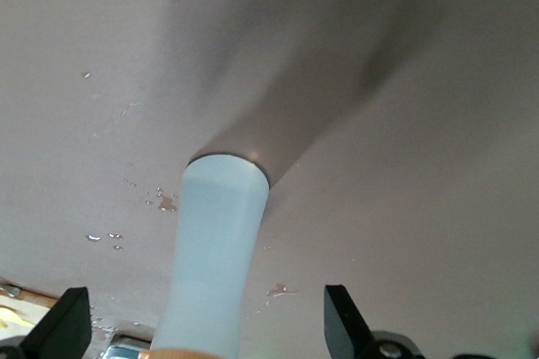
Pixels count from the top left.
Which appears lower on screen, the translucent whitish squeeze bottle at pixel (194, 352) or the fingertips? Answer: the translucent whitish squeeze bottle at pixel (194, 352)
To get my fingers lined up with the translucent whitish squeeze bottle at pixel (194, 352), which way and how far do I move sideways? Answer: 0.011 m to the left
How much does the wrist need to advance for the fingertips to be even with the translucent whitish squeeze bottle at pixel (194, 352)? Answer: 0.049 m
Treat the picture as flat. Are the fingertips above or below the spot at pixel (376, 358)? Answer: above
